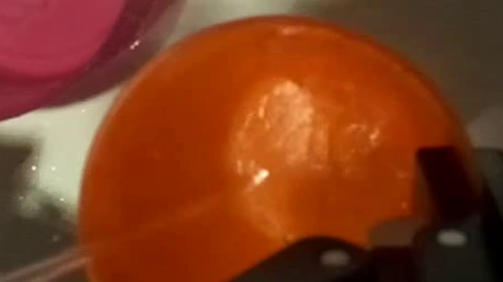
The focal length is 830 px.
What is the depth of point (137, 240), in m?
0.18
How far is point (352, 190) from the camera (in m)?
0.20
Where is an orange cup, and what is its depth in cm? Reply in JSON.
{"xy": [268, 128], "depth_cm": 20.5}
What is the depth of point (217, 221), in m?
0.20
